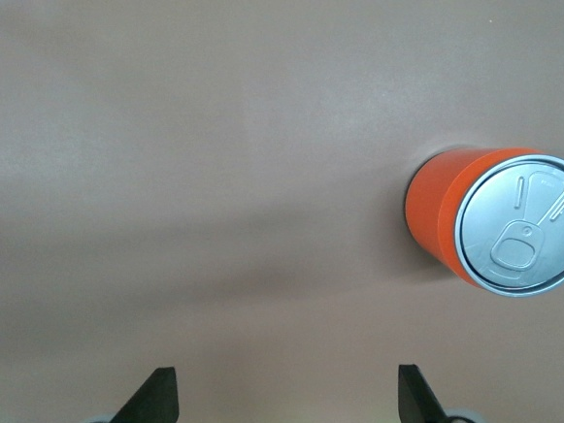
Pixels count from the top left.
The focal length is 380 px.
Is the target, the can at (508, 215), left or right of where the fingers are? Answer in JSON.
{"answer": "right"}
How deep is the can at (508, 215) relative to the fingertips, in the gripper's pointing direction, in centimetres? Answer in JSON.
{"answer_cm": 26.2}
